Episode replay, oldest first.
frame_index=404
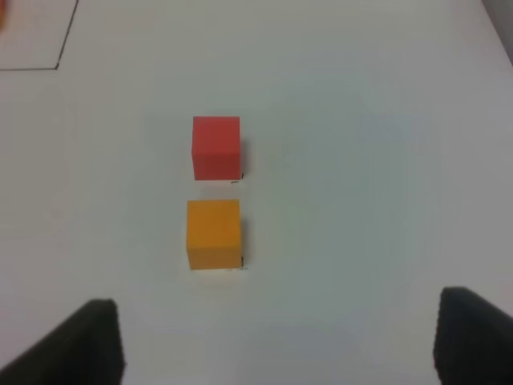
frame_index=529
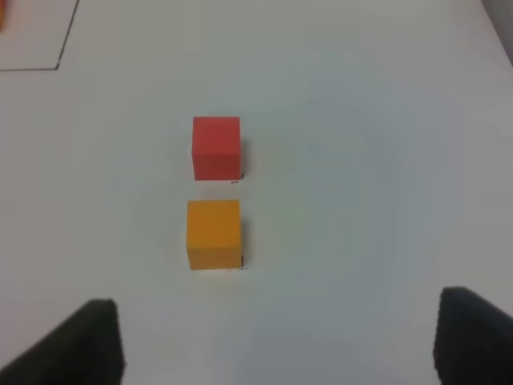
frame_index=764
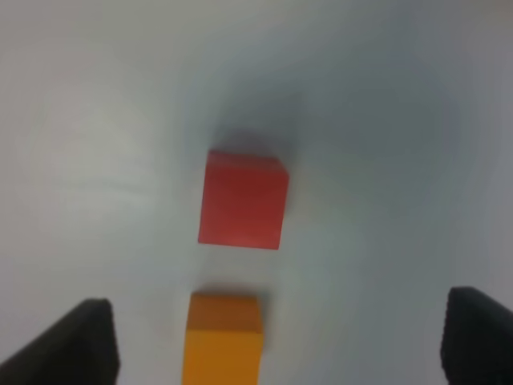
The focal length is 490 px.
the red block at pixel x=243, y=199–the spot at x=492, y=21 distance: 16.9cm.
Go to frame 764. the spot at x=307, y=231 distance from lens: 28.6cm.
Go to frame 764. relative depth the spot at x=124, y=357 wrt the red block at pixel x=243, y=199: 5.6cm.
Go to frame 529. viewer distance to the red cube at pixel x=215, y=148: 41.1cm.
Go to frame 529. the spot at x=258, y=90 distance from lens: 51.0cm.
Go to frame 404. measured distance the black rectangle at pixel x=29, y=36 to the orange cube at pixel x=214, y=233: 35.0cm.
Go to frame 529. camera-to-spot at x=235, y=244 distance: 36.2cm.
